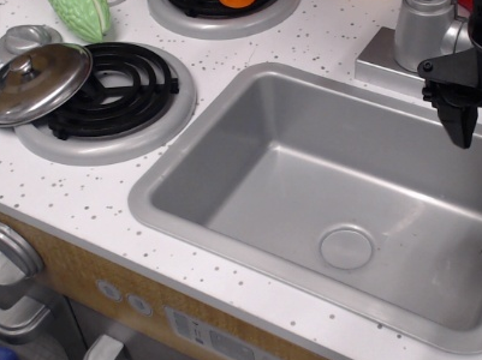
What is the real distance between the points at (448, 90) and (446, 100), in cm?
0.6
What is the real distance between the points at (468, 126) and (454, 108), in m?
0.035
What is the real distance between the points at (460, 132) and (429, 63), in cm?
5.2
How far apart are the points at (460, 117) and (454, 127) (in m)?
0.014
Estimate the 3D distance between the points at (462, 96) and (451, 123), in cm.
2.0
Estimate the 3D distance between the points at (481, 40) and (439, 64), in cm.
5.6
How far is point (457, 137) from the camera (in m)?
0.459
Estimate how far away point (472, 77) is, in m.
0.415
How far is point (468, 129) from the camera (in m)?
0.462
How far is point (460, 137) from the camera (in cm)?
45.8
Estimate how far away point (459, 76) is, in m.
0.418
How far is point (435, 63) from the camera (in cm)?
42.7
